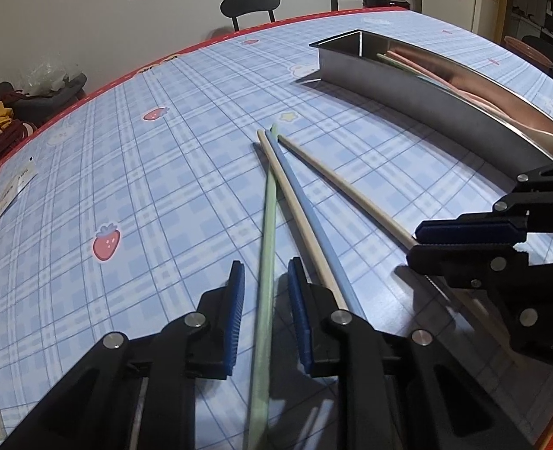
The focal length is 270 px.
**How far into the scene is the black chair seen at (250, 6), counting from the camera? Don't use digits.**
Seventy-nine centimetres.

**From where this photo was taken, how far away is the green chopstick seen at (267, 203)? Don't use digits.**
Sixteen centimetres.

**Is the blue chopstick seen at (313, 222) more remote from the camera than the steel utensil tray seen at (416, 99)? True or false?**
False.

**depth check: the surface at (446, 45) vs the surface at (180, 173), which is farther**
The surface at (446, 45).

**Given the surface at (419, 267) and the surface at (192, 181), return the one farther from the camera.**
The surface at (192, 181).

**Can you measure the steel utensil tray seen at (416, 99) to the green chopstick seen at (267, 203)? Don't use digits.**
Fifteen centimetres.

